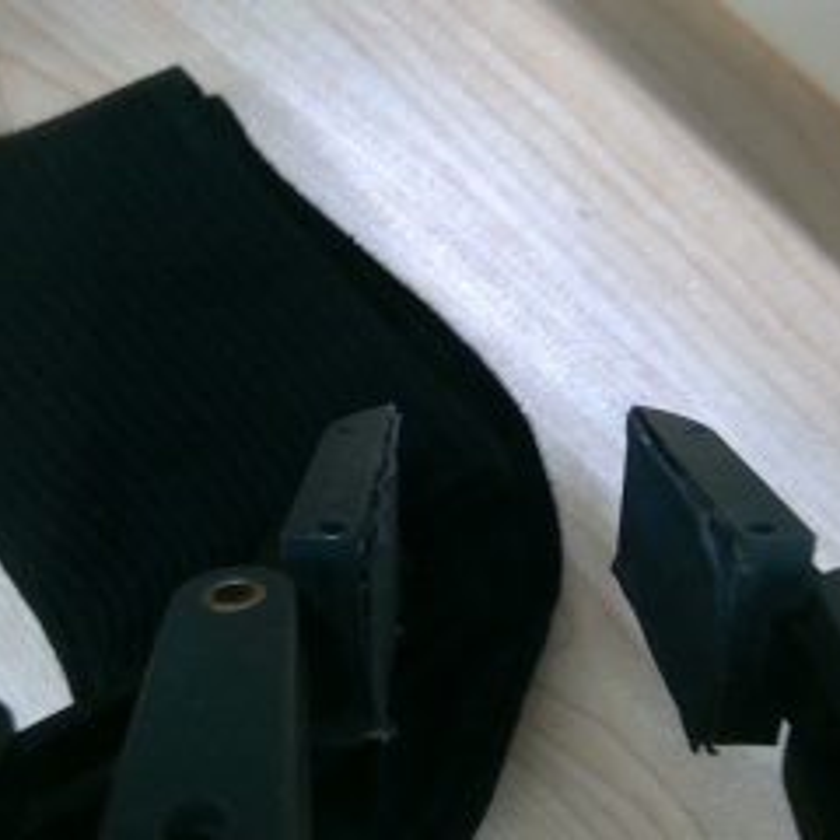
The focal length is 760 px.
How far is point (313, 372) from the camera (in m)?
0.121
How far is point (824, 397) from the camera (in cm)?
13.6
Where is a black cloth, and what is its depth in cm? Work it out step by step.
Position in the image: (124, 327)
Edge pixels: (29, 597), (412, 296)
Apparent size = √((412 - 29)² + (597 - 296)²) = 487 px
Actual size ≈ 8.4 cm
Depth = focal length × actual size / apparent size = 760 × 8.4 / 487 = 13.1 cm
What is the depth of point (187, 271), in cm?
12.4
